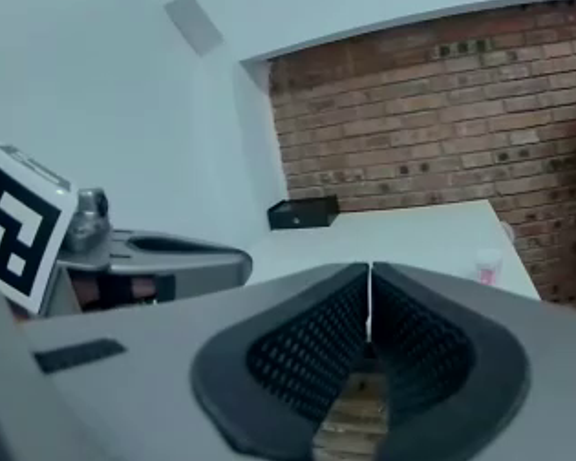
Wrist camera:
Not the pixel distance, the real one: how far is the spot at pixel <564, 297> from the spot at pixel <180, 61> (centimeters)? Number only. 176.3
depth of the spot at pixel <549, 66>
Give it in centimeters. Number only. 52.5
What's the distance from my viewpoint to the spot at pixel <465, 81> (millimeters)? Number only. 696
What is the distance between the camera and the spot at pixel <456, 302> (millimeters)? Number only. 77
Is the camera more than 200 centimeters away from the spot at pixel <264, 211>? no
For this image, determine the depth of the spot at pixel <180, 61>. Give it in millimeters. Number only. 901
